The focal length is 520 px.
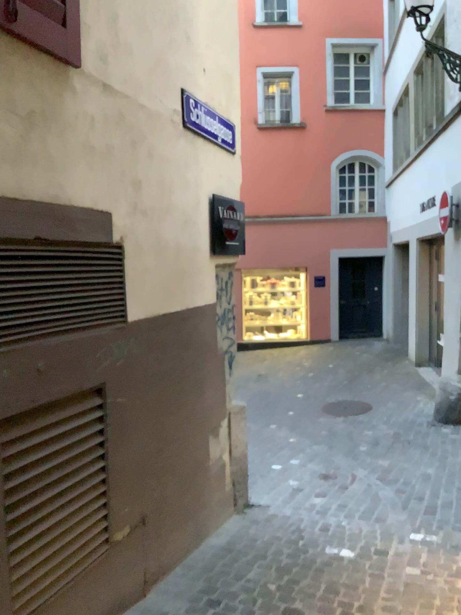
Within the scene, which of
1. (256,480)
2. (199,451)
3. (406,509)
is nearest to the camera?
(199,451)

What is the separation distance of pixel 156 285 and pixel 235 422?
172cm

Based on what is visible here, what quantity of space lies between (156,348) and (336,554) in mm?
1750

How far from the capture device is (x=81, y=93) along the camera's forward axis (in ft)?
7.00

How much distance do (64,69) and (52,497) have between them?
167cm

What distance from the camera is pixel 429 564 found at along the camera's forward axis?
10.3ft

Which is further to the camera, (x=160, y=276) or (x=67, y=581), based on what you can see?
(x=160, y=276)

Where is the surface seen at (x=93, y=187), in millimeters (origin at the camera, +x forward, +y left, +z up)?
(2195, 578, 482)

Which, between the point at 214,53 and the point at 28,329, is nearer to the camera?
the point at 28,329

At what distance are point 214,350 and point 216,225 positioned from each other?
33.8 inches

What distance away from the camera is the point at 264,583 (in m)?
2.78

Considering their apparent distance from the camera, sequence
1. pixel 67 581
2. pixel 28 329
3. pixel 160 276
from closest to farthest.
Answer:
pixel 28 329 → pixel 67 581 → pixel 160 276

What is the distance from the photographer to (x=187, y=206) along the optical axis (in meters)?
3.10

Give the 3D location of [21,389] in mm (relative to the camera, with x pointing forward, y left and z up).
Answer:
(1842, 742, -315)

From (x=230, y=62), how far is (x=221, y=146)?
0.68 metres

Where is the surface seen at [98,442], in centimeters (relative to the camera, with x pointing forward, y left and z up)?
(228, 58, -62)

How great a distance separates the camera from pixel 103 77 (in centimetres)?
227

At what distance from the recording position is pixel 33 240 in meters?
1.88

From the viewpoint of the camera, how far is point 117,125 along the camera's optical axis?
7.79 feet

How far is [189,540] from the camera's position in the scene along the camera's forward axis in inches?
124

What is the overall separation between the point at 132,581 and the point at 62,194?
1.86m

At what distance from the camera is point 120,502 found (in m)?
2.41

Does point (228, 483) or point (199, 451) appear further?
point (228, 483)
